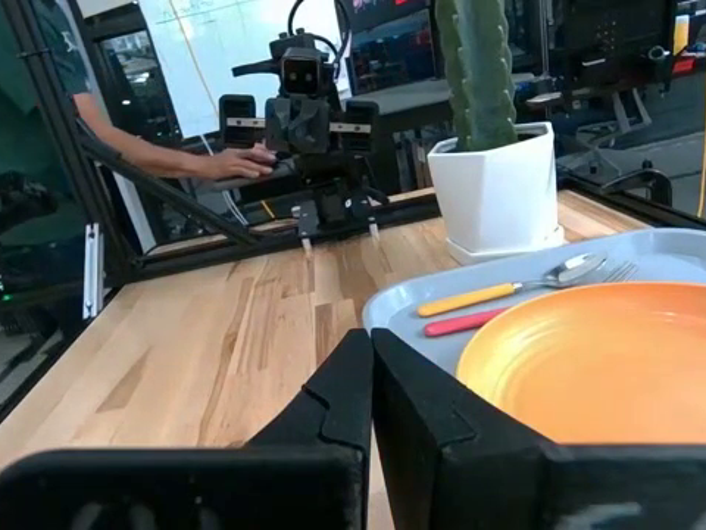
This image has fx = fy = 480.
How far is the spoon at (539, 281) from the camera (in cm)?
50.3
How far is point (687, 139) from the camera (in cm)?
334.9
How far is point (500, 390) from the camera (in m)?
0.347
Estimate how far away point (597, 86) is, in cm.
220.5
